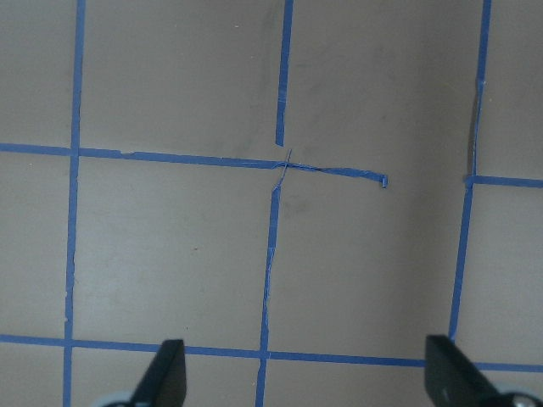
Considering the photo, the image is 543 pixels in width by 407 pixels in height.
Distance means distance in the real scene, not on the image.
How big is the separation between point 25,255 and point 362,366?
17.44 inches

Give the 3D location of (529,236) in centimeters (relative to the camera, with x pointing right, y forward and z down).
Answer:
(32.2, 49.2, 4.0)

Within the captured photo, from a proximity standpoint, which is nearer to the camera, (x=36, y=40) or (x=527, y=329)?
(x=36, y=40)

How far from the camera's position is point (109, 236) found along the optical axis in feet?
1.58

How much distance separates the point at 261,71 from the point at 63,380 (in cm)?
45.7

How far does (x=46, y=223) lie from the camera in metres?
0.48

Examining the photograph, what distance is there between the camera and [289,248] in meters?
0.49

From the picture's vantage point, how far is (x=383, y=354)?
19.70 inches

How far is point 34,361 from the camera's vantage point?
0.49m

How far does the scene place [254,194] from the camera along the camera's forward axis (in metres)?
0.48

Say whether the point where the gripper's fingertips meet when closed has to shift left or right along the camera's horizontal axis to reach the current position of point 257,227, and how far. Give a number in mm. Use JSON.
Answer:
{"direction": "left", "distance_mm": 31}

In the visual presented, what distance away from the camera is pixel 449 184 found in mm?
485

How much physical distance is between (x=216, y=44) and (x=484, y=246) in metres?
0.41

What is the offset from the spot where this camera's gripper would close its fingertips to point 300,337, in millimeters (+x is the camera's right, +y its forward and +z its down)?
(23, 336, 110)

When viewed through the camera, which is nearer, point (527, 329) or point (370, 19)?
point (370, 19)

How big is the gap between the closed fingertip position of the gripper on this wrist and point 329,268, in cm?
33.6

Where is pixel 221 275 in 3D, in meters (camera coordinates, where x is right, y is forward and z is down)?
(-0.063, 0.488, 0.088)

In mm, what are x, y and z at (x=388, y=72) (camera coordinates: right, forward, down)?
(139, 473, -159)

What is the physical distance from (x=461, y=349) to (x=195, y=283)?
349 mm

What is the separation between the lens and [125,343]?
49.2 cm

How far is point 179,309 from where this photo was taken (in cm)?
49.0

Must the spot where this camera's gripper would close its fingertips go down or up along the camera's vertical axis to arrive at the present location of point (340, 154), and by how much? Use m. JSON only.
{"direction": "up", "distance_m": 0.119}

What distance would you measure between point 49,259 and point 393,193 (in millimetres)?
430

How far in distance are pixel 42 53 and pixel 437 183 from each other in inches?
19.64
